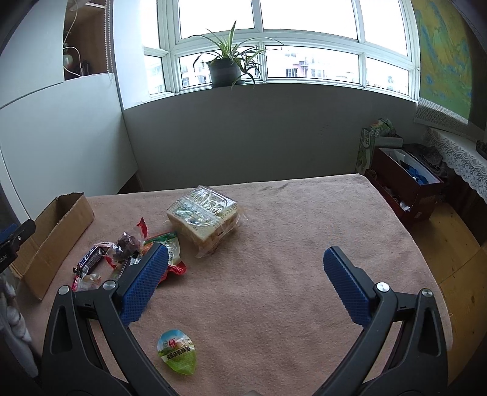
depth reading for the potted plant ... 24.2 in
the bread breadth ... 3.4 in
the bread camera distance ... 9.9 in
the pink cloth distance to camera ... 10.5 in
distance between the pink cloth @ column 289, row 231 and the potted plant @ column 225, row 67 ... 26.0 in
